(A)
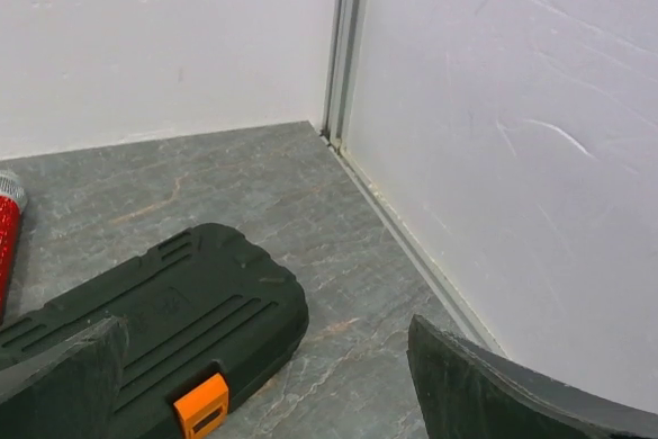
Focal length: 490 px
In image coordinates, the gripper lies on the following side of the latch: right.
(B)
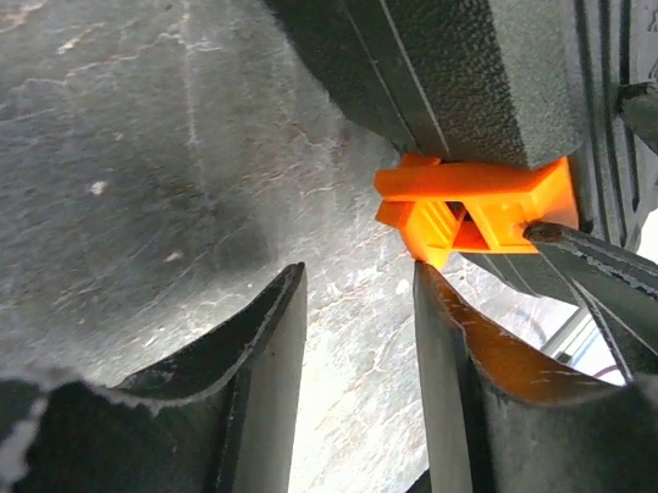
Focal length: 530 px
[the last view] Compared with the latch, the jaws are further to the left in the image.
